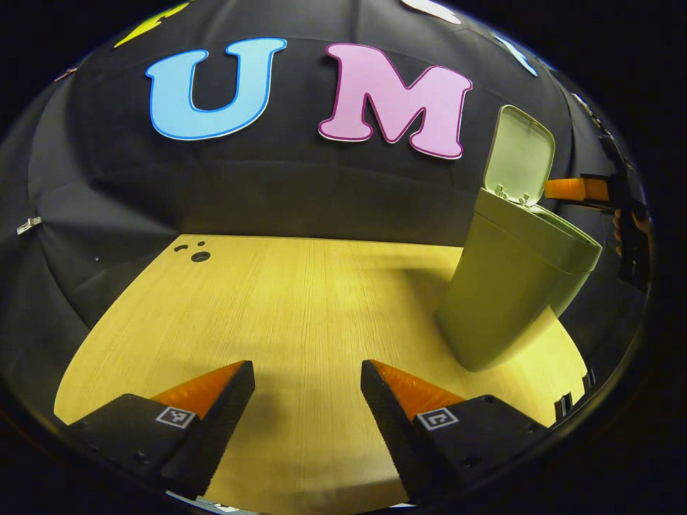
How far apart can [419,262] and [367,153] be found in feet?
1.19

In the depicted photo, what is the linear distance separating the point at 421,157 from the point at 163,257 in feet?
2.41

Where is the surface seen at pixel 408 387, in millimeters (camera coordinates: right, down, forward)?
(41, 83, 109)

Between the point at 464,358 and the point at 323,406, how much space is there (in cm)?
25.9

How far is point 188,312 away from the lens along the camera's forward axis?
0.35 m

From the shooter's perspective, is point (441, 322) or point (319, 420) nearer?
point (319, 420)

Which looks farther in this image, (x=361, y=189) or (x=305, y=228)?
(x=305, y=228)

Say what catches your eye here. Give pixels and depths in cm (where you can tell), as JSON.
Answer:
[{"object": "pale green garbage bin", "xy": [510, 287]}, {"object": "wooden desktop", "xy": [291, 307], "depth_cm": 41.6}]

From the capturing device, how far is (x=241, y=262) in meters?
0.52

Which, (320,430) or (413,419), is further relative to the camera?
(320,430)

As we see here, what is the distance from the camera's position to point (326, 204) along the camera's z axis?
56.0 cm

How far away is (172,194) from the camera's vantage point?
0.45 metres

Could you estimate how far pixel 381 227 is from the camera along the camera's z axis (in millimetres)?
628

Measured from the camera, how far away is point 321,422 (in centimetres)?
22.6

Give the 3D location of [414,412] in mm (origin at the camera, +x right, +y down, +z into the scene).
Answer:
(38, 82, 82)

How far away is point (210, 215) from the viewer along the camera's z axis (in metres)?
0.52

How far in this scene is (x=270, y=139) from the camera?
0.41 m

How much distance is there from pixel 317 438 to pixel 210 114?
665mm
